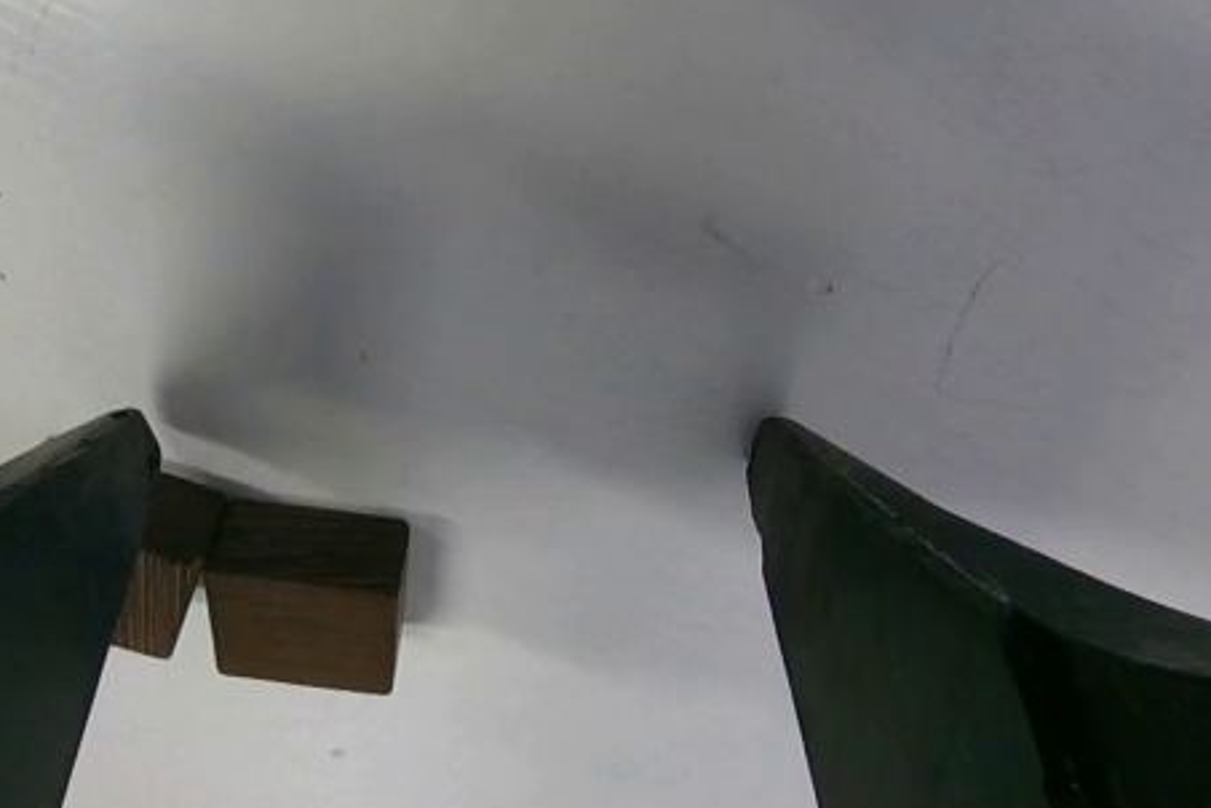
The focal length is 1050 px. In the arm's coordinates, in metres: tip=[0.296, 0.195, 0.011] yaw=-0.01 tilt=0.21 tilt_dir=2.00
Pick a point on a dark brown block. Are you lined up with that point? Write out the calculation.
Dark brown block: at (306, 581)
Where the gripper would land: (449, 420)
Error right in the picture ≈ -0.021 m
Error up in the picture ≈ -0.023 m
Picture right, in the arm's axes = (cos(yaw), sin(yaw)) = (cos(-0.01), sin(-0.01)) = (1.000, -0.010)
Picture up, in the arm's axes = (-sin(yaw), cos(yaw)) = (0.010, 1.000)
Move = error right · picture right + error up · picture up = -0.021 · (1.000, -0.010) + (-0.023) · (0.010, 1.000) = (-0.021, -0.023) m
Target = tip + move = (0.296, 0.195) + (-0.021, -0.023) = (0.275, 0.172) m
Length of the move = √((-0.021)² + (-0.023)²) = 0.031 m
Lined up (within 0.02 m)? 0.031 ≥ 0.02, so no
